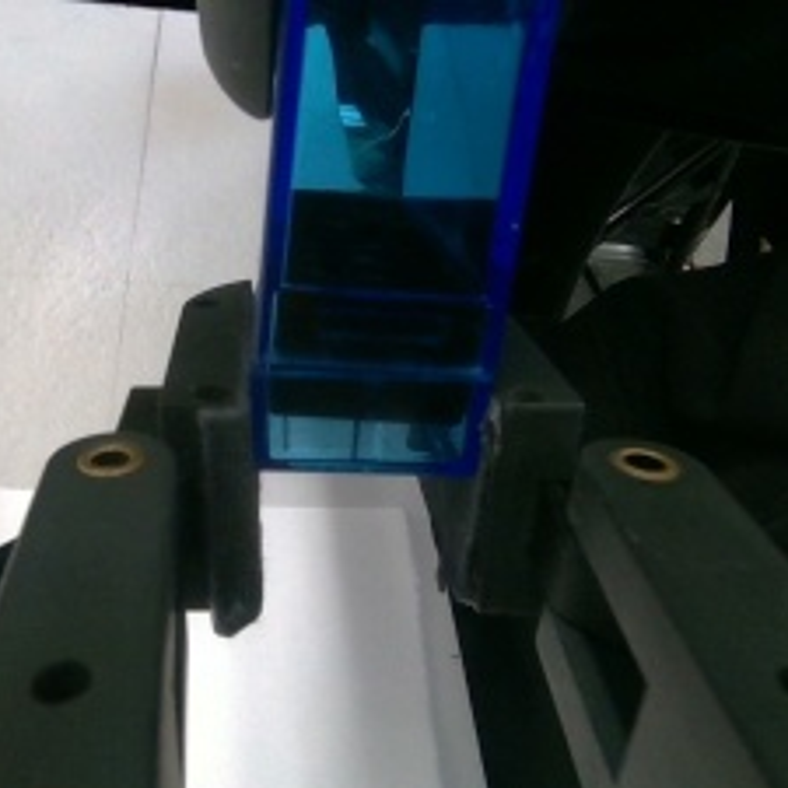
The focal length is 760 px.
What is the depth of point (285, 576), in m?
0.232
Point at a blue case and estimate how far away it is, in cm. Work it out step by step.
Location: (411, 75)
Edge pixels: (266, 222), (517, 242)
Apparent size = sqrt((517 - 266)**2 + (242 - 222)**2) = 252 px
True size ~ 2.8 cm
Depth = focal length * true size / apparent size = 760 * 2.8 / 252 = 8.4 cm
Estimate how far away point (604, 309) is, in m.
0.359
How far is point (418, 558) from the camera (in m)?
0.242
